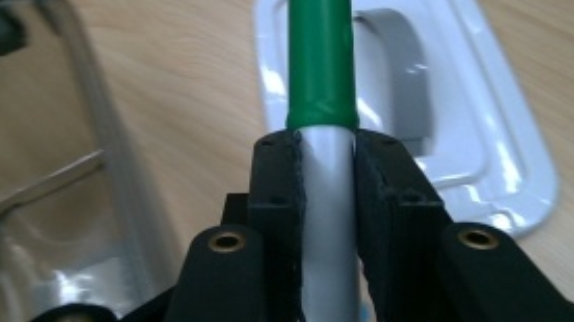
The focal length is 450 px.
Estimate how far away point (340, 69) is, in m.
0.102
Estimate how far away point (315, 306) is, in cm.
8.5
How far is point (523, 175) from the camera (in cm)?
27.5
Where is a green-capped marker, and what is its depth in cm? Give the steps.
Location: (319, 5)
Opposite edges: (290, 42), (352, 42)
Span in the image = 352 - 290 = 62 px
Actual span ≈ 1.5 cm
Distance = focal length · actual span / span in the image = 450 · 1.5 / 62 = 10.9 cm
